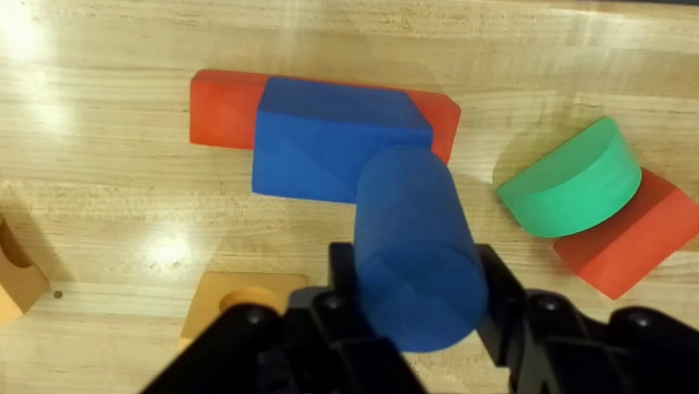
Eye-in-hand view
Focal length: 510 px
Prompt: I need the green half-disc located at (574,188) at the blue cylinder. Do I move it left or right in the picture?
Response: Left.

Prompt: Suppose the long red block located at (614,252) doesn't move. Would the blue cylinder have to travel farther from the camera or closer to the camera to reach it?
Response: Farther.

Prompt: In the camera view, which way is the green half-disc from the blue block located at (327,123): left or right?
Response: Right.

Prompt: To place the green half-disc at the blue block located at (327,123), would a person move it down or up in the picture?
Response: Up.

